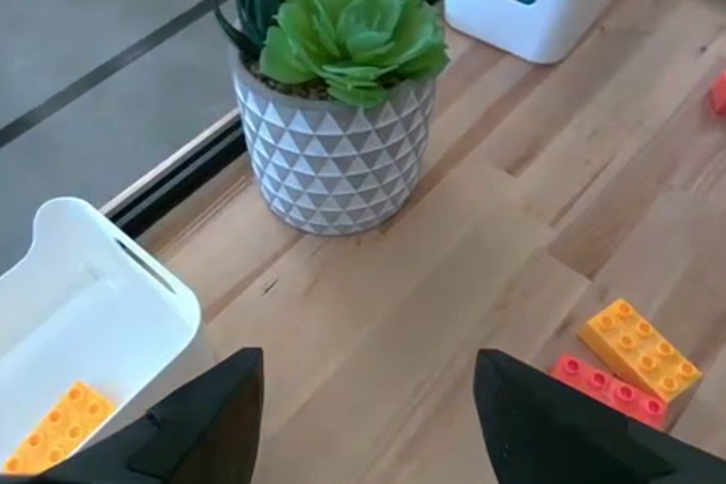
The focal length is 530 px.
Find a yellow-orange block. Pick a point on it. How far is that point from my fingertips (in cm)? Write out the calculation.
Where the fingertips would meet: at (378, 376), depth ≈ 11.0 cm
Yellow-orange block: at (621, 335), depth ≈ 32.2 cm
Forward = object depth - fingertip depth = 32.2 - 11.0 = 21.2 cm
Right of the fingertips ≈ 16.9 cm
Down from the fingertips ≈ 1.2 cm
Distance = √(forward² + right² + down²) = √(21.2² + 16.9² + 1.2²) = 27.1 cm
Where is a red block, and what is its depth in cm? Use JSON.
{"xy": [648, 406], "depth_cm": 30.3}
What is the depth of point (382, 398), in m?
0.331
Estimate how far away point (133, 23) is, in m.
1.989
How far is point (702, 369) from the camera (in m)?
0.332
